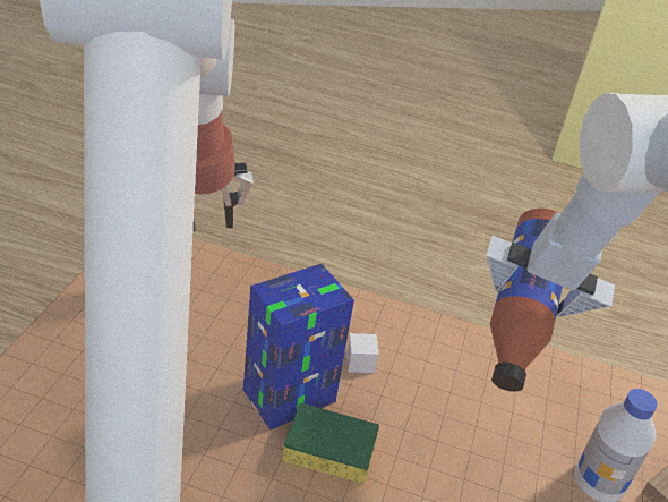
**How far is the box seen at (296, 342) located from the sponge seen at (331, 442)? Reply in plain English.**
My estimate is 119mm.

**please estimate depth for the bottle seen at (617, 447)
Reply in plain English.**
That's 791mm.

**Determine the distance from the block seen at (362, 352) to the bottle seen at (617, 447). Reply in plain English.**
Around 302mm, point to point.

**2000mm: is the block seen at (362, 352) farther than that from the camera?**
no

